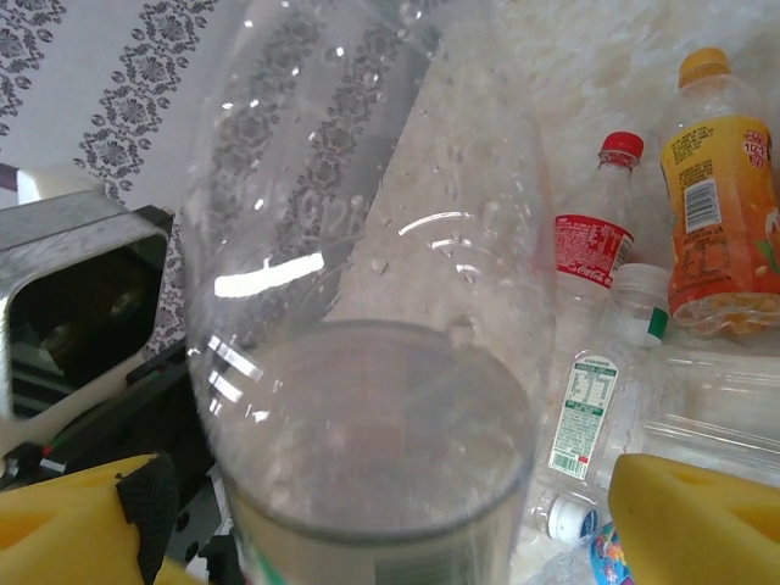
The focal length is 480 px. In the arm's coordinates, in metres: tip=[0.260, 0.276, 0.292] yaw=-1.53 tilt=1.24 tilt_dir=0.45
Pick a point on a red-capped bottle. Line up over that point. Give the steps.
Red-capped bottle: at (594, 219)
Where the gripper would land: right of the picture
Gap right in the picture ≈ -0.023 m
Gap up in the picture ≈ 0.220 m
Picture right, in the arm's axes = (cos(yaw), sin(yaw)) = (cos(-1.53), sin(-1.53)) = (0.041, -0.999)
Picture up, in the arm's axes = (-sin(yaw), cos(yaw)) = (0.999, 0.041)
Move = gap right × picture right + gap up × picture up = -0.023 × (0.041, -0.999) + 0.220 × (0.999, 0.041) = (0.219, 0.032) m
Goal = tip + move = (0.260, 0.276) + (0.219, 0.032) = (0.479, 0.308) m
Distance to move = √(0.219² + 0.032²) = 0.221 m
Lined up before moving (within 0.02 m)? 0.221 ≥ 0.02, so no
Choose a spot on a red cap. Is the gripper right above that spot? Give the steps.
Red cap: at (627, 143)
Where the gripper would land: right of the picture
Gap right in the picture ≈ 0.015 m (measured in the arm's xy plane; from this camera angle, the point appears left of the landing spot)
Gap up in the picture ≈ 0.283 m
Picture right, in the arm's axes = (cos(yaw), sin(yaw)) = (cos(-1.53), sin(-1.53)) = (0.041, -0.999)
Picture up, in the arm's axes = (-sin(yaw), cos(yaw)) = (0.999, 0.041)
Move = gap right × picture right + gap up × picture up = 0.015 × (0.041, -0.999) + 0.283 × (0.999, 0.041) = (0.283, -0.003) m
Goal = tip + move = (0.260, 0.276) + (0.283, -0.003) = (0.543, 0.273) m
Distance to move = √(0.283² + (-0.003)²) = 0.283 m
Lined up (within 0.02 m)? 0.283 ≥ 0.02, so no
